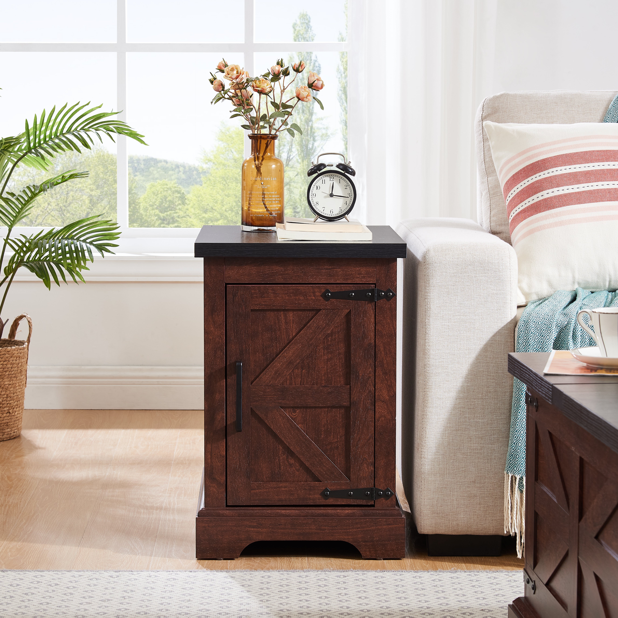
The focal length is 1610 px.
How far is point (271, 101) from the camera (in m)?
3.11
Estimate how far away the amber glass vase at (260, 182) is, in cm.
312.6
